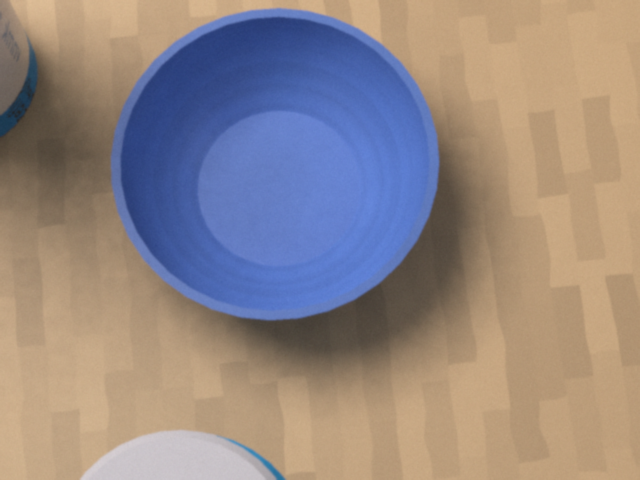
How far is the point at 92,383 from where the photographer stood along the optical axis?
1.703ft

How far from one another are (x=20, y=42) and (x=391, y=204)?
5.10 inches

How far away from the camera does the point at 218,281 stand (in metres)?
0.513

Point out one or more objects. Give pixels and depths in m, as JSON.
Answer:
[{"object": "bowl", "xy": [274, 164], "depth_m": 0.534}]

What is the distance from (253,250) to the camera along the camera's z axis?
526mm

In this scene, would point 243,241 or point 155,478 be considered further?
point 243,241

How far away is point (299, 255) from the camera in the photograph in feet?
1.722

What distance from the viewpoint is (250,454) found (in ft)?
1.229

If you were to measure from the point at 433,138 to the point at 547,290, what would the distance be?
0.065 metres

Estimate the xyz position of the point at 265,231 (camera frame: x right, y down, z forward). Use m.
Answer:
(-0.018, -0.003, 0.527)

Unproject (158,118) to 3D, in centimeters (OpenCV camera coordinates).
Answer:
(-5.2, -3.9, 52.3)

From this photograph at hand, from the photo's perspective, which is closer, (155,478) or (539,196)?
(155,478)

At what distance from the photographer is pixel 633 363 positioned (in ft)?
1.696

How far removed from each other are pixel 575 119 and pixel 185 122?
0.130 metres

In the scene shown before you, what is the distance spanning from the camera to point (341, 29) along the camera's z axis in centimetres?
51.6

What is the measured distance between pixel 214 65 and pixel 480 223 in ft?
0.333

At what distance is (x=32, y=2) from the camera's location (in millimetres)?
556
